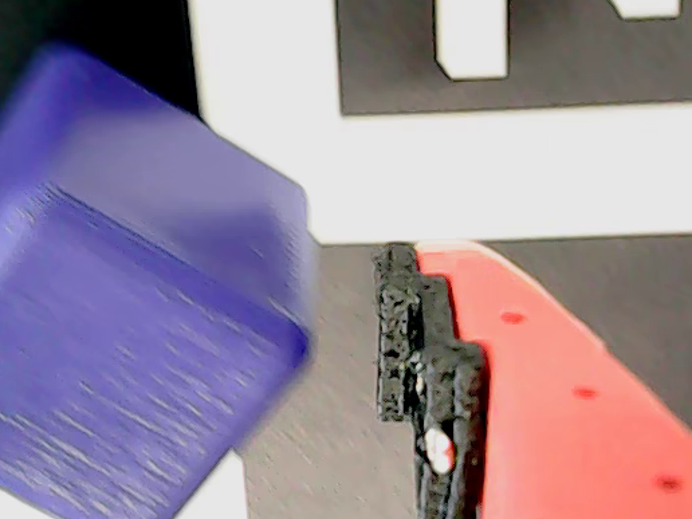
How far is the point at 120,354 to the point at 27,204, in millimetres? around 17 millimetres
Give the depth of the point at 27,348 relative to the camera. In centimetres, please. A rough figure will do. around 9 centimetres
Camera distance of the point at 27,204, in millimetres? around 81 millimetres
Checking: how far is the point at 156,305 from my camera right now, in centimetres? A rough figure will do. around 8 centimetres
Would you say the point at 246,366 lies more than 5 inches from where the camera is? no
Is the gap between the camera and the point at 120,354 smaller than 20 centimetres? yes
